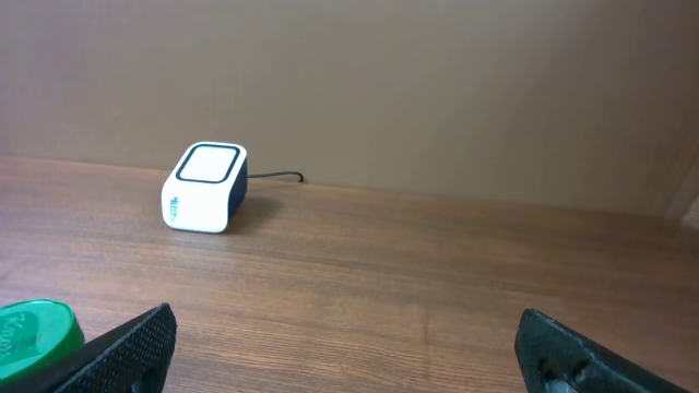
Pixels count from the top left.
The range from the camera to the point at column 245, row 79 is 22.7 inches.
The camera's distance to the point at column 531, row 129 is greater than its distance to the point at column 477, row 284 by 6.3 inches.
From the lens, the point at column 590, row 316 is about 14.9 inches away.
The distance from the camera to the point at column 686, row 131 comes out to 21.8 inches.
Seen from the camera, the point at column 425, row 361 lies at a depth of 12.2 inches.
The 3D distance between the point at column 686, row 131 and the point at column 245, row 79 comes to 27.9 inches.
